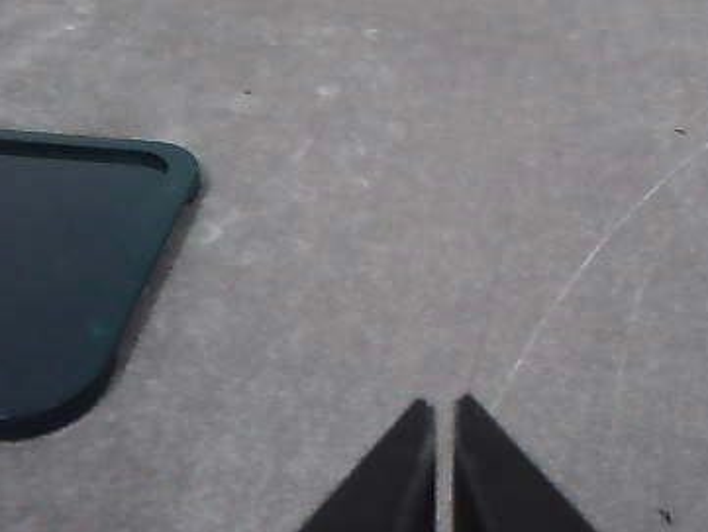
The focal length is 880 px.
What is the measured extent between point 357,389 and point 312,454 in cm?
2.9

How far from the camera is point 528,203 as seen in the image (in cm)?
37.7

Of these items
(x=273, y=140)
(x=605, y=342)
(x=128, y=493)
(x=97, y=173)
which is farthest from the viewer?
(x=273, y=140)

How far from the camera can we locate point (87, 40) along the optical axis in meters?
0.49

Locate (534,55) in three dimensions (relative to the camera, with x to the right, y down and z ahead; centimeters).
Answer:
(10.4, -12.2, 50.1)

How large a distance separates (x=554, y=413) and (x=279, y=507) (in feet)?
0.30

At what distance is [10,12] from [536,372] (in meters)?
0.38

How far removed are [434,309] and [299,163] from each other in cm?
11.1

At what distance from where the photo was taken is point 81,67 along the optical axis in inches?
18.11

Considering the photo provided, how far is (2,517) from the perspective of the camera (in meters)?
0.25

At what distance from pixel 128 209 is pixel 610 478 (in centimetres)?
21.0

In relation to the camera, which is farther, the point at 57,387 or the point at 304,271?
the point at 304,271

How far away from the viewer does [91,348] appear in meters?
0.29

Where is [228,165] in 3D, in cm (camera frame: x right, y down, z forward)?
(-5.4, -4.4, 39.1)

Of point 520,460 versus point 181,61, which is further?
point 181,61

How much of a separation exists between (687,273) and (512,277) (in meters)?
0.07

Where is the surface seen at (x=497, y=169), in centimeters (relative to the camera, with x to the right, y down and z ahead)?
(6.5, -4.4, 39.7)

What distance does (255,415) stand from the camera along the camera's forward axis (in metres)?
0.28

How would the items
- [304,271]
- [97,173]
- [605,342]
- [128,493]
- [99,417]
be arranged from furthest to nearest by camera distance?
[97,173], [304,271], [605,342], [99,417], [128,493]

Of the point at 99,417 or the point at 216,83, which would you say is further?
the point at 216,83

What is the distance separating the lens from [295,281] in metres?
0.33

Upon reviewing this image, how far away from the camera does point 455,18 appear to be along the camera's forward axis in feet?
1.78

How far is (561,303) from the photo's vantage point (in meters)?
0.32
